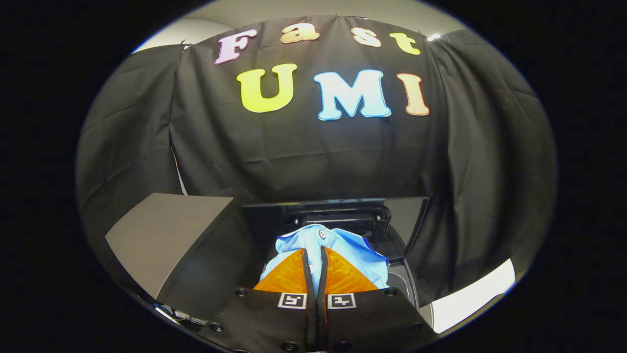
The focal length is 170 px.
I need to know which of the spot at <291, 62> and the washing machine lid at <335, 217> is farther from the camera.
spot at <291, 62>
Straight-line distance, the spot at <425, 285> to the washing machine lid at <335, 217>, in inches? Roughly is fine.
46
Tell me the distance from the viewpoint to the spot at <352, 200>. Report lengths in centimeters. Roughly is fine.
27
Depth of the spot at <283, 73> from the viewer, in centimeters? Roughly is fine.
68
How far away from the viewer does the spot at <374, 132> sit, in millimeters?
730
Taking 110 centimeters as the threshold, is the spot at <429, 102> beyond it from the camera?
No.
